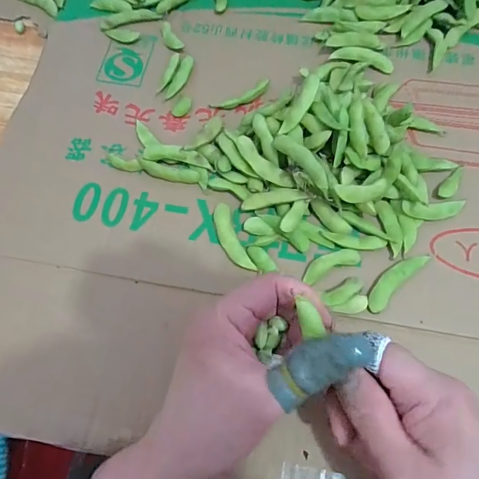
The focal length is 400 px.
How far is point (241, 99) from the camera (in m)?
0.344
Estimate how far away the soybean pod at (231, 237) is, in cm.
30.1
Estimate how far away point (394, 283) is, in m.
0.284
